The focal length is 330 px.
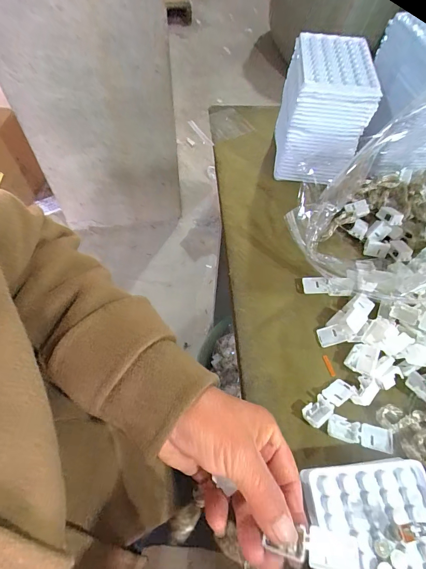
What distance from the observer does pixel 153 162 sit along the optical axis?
3.495ft

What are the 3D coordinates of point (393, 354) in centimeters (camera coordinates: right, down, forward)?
(17.2, 6.7, 31.5)

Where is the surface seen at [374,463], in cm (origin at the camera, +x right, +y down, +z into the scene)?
(13.0, 14.4, 26.5)

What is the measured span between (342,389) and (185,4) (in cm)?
185.0

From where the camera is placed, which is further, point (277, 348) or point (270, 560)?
point (277, 348)

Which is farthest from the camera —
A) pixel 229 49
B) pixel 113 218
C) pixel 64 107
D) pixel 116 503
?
pixel 229 49

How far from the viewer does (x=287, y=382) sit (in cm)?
32.6

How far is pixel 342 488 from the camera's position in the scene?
25.3 centimetres

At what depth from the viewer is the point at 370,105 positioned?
1.191 ft

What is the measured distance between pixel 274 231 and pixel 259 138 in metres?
0.181

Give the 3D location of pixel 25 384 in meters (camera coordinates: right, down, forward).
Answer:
(-0.099, 0.053, 0.173)

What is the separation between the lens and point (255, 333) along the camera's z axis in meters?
0.348

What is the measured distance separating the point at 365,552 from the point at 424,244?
0.324 metres

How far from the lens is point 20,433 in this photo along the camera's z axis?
0.166m

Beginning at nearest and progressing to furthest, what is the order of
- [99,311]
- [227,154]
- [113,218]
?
[99,311], [227,154], [113,218]

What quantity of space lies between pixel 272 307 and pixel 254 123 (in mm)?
324

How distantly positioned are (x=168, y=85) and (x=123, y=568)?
95.5cm

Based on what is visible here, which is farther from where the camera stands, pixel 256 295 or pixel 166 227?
pixel 166 227

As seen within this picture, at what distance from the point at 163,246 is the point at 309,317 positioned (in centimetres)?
101.6

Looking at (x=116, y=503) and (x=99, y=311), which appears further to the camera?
(x=116, y=503)

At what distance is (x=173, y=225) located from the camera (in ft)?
4.251

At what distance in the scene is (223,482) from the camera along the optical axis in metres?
0.233

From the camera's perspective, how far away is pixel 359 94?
0.356 meters
